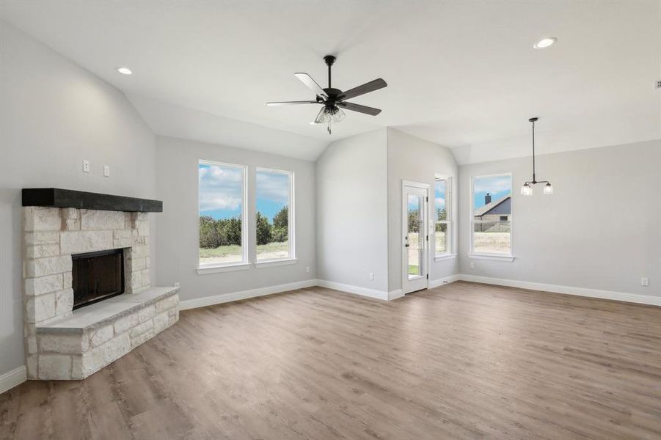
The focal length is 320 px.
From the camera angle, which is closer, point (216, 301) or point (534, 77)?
point (534, 77)

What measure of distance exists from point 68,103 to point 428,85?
394 centimetres

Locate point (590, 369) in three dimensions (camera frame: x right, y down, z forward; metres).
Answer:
(2.43, 1.40, 2.98)

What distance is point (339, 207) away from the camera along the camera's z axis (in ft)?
21.2

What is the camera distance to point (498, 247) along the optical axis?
698 centimetres

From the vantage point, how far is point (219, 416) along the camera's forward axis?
2305mm

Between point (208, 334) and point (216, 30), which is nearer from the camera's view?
point (216, 30)

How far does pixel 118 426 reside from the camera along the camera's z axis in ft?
7.23

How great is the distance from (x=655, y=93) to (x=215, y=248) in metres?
6.65

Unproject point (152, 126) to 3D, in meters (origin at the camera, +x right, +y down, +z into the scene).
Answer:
(-2.66, -1.40, 4.77)

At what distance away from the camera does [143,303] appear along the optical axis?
3682 millimetres

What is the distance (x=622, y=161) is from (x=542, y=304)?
9.38 ft

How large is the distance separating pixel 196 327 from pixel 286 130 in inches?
139

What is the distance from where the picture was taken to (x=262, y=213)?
243 inches

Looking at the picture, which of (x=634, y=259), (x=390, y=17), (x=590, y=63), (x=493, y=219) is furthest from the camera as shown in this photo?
(x=493, y=219)

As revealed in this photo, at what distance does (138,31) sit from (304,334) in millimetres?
3556

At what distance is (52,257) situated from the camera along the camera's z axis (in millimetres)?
2982

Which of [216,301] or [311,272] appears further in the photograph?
[311,272]

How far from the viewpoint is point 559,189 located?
6.13m

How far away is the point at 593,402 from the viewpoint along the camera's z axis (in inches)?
96.4

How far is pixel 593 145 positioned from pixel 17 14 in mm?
7873

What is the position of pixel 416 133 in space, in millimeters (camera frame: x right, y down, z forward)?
(1620, -1641, 6031)

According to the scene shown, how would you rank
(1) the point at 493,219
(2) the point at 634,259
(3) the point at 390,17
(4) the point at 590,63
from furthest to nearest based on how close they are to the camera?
(1) the point at 493,219
(2) the point at 634,259
(4) the point at 590,63
(3) the point at 390,17
